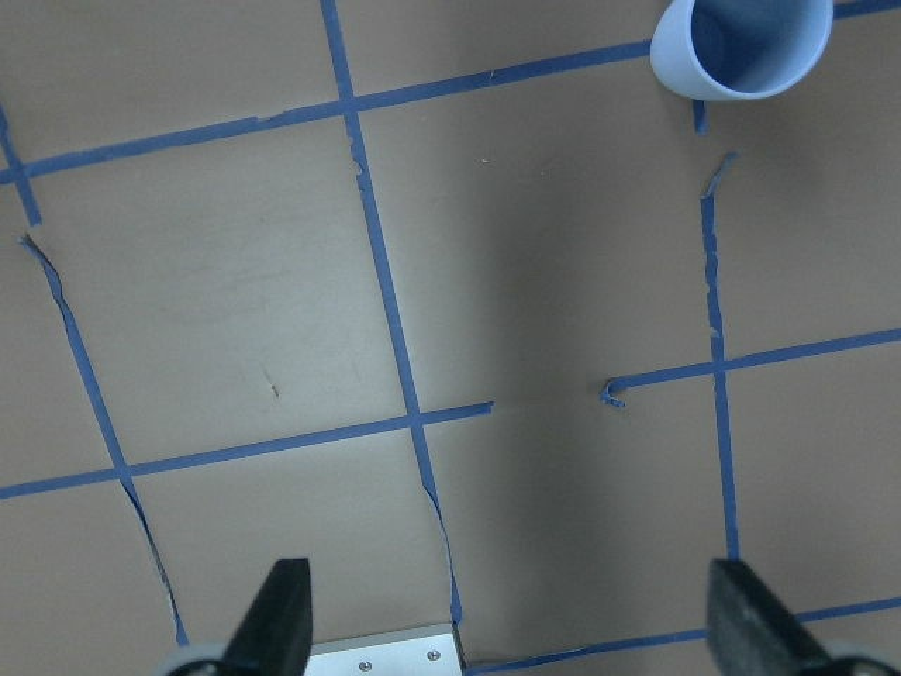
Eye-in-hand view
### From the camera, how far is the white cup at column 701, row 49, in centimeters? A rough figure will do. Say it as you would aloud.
forty-six centimetres

